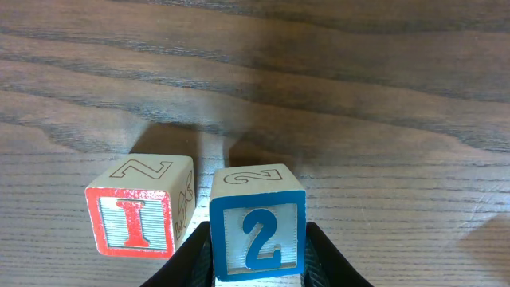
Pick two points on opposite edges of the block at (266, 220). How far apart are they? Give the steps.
Physical size: about 3.0 cm
Endpoints: (211, 225), (305, 218)
Size in the image = sqrt((305 - 211)^2 + (225 - 218)^2) = 94 px
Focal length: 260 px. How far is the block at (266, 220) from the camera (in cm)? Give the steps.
Depth = focal length * physical size / size in the image = 260 * 3.0 / 94 = 8.3 cm
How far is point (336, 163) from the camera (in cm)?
11.4
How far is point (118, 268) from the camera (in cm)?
13.9
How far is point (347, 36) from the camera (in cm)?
9.5
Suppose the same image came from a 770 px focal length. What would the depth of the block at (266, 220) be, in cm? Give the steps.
Depth = focal length * physical size / size in the image = 770 * 3.0 / 94 = 24.6 cm
